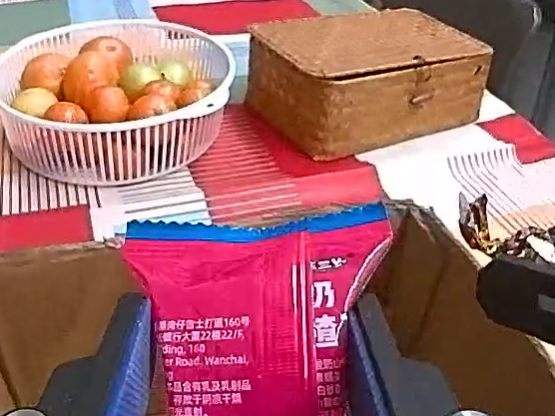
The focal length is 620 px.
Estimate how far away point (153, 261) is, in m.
0.119
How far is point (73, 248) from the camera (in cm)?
27.3
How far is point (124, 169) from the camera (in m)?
0.560
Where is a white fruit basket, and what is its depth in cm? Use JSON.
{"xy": [129, 150], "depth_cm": 54.7}
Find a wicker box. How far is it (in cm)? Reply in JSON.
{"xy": [350, 83], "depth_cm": 58.7}
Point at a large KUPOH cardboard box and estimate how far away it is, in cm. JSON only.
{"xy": [29, 312], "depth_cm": 28.2}
